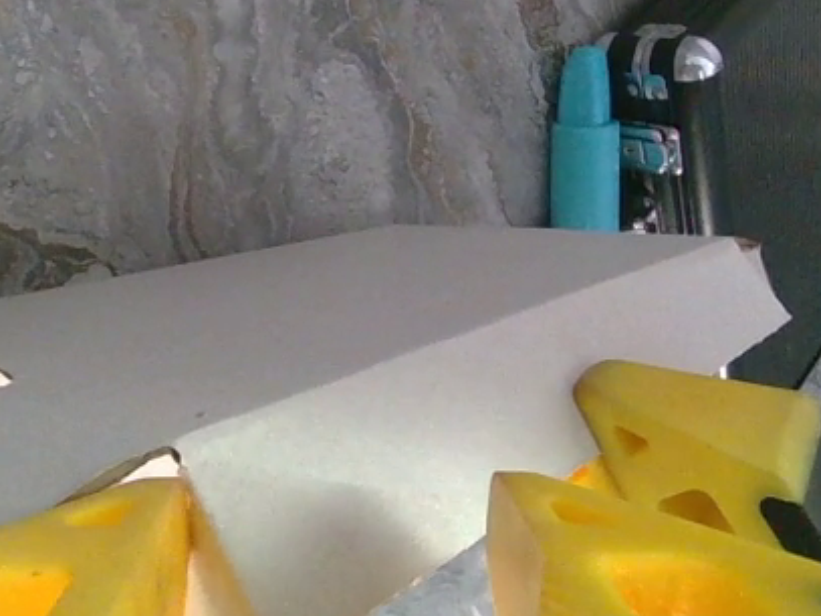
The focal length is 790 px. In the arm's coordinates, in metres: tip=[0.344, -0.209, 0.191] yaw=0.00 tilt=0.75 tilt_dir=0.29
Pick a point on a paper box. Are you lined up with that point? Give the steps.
Paper box: at (343, 384)
Spot straight below the gripper: (274, 475)
Offset right in the image: about 0.018 m
Offset up in the image: about 0.004 m
Image right, in the arm's axes = (cos(yaw), sin(yaw)) = (cos(0.00), sin(0.00)) = (1.000, 0.000)
Image up, in the arm's axes = (-sin(yaw), cos(yaw)) = (0.000, 1.000)
Move = offset right * image right + offset up * image up = 0.018 * (1.000, 0.000) + 0.004 * (0.000, 1.000) = (0.018, 0.004) m
Goal = tip + move = (0.344, -0.209) + (0.018, 0.004) = (0.362, -0.205) m
Length of the move = sqrt(0.018^2 + 0.004^2) = 0.018 m
Lined up (within 0.02 m)? 0.018 < 0.02, so yes
